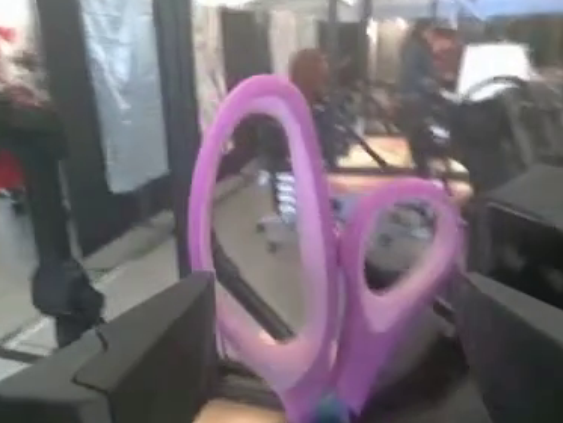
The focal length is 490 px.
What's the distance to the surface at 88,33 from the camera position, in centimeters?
334
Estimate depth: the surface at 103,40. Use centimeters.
344
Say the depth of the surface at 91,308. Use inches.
32
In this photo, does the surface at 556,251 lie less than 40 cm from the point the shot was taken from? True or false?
true
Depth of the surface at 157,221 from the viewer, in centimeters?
440
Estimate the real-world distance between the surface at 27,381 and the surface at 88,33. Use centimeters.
372
